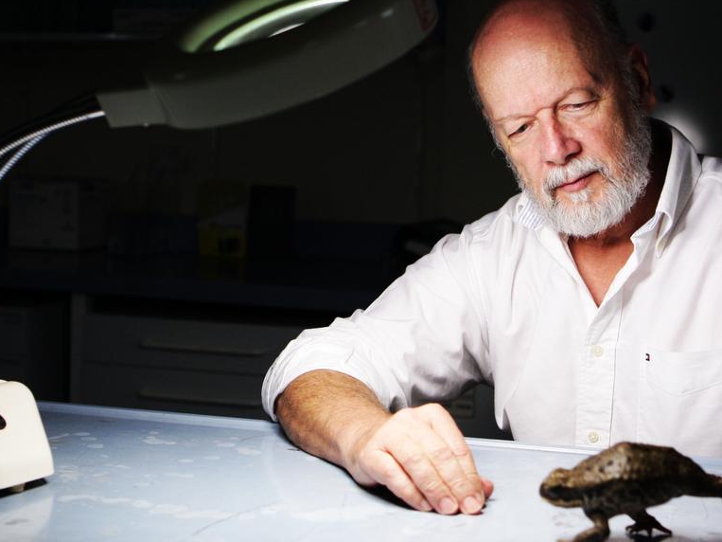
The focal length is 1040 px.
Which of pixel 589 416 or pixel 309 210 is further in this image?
pixel 309 210

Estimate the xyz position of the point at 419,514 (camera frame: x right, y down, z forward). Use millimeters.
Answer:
(51, 213, 911)

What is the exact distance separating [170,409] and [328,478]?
1620 mm

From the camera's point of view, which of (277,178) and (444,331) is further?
(277,178)

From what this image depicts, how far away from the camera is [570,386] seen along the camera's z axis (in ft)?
4.69

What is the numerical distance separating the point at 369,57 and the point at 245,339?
177 centimetres

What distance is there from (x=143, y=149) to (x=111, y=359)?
1.01 meters

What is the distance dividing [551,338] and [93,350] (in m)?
1.52

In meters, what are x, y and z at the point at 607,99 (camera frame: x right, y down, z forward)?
(0.34, -0.23, 1.40)

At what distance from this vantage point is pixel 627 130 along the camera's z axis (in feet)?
4.64

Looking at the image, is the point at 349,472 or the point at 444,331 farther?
the point at 444,331

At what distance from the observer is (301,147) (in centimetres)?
331

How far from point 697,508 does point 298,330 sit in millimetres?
1634

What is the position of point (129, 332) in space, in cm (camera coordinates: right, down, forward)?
(-57, 15, 261)

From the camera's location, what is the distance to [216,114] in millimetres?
832

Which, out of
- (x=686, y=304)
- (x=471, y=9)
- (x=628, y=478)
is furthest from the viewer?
(x=471, y=9)

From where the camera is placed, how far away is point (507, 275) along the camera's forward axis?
150cm

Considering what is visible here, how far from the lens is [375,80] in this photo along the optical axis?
323 cm

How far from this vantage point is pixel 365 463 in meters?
0.97

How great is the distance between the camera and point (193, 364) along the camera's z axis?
2.56m

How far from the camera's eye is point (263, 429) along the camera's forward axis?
123cm

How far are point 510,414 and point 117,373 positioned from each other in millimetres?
1385

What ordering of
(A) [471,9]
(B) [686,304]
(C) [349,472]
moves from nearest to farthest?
1. (C) [349,472]
2. (B) [686,304]
3. (A) [471,9]
